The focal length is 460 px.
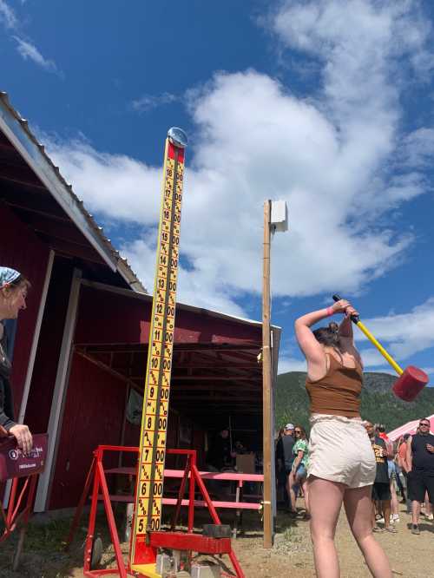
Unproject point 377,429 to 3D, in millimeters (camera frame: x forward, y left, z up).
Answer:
(8727, -3062, -2681)

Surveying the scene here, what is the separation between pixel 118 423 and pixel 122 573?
6.11m

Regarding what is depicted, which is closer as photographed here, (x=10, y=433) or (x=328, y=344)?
(x=10, y=433)

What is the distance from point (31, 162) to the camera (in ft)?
14.0

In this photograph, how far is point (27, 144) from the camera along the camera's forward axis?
4.15 meters

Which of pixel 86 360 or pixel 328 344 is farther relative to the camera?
pixel 86 360

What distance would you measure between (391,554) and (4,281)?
5989mm

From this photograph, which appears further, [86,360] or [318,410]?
[86,360]

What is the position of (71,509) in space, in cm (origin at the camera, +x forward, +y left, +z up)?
(721, 230, -349)

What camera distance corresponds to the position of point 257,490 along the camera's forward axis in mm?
10703

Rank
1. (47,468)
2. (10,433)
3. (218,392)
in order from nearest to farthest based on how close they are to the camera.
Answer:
1. (10,433)
2. (47,468)
3. (218,392)

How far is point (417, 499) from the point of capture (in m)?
8.01

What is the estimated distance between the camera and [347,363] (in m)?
2.87

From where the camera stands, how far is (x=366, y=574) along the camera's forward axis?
4.75m

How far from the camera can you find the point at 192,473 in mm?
4996

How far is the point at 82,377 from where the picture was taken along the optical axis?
7.76 metres

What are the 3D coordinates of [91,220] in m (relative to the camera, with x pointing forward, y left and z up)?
(5.68, 1.56, 0.85)

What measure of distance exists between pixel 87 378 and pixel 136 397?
9.47 ft

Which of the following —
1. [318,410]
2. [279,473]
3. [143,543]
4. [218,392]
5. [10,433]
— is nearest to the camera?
[10,433]

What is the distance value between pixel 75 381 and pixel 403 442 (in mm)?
8521

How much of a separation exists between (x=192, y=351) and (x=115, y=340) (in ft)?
4.17

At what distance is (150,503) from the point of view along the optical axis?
4.36m

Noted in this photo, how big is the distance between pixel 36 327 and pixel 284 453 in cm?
635
